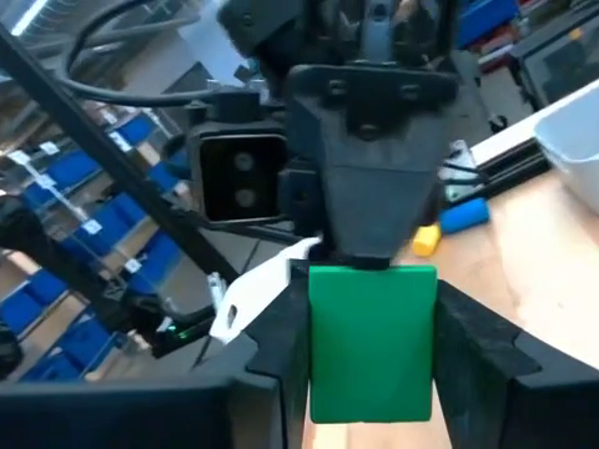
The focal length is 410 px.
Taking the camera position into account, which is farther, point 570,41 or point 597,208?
point 570,41

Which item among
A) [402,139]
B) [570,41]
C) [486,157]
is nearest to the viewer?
[402,139]

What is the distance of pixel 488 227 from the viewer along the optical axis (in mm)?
503

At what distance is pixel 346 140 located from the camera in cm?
12.2

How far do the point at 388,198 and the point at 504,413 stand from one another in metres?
0.057

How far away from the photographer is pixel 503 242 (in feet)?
1.519

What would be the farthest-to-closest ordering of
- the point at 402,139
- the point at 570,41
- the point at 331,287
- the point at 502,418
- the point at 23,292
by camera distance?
the point at 23,292, the point at 570,41, the point at 402,139, the point at 331,287, the point at 502,418

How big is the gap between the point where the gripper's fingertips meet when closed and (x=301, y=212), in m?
0.074

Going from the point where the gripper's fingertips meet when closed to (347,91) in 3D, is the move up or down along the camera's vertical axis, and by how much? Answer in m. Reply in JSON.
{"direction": "up", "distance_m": 0.063}

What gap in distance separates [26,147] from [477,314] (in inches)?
168.12

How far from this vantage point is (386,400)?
91mm

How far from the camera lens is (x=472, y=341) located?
0.235 feet

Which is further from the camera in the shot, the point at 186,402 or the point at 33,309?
the point at 33,309

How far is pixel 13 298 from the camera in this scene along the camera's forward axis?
10.218 ft

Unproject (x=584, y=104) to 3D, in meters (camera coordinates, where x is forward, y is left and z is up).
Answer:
(0.456, -0.342, 0.145)

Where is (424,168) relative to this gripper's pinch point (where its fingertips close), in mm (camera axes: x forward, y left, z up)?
(4, -16, 35)

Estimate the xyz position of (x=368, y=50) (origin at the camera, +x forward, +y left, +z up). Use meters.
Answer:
(0.142, -0.025, 0.062)

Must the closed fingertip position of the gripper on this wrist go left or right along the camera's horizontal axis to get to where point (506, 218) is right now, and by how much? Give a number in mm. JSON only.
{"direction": "right", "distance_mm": 244}

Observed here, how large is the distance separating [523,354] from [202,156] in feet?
0.491

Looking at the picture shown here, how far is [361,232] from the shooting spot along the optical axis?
95mm

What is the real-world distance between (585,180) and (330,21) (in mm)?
352

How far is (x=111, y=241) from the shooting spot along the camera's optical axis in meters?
3.721

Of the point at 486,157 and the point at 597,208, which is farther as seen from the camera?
the point at 486,157

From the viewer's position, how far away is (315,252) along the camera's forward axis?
0.597ft

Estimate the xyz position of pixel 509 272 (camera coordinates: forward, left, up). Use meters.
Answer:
(0.420, -0.228, -0.052)

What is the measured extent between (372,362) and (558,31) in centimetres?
247.0

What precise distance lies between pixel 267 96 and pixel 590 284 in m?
0.342
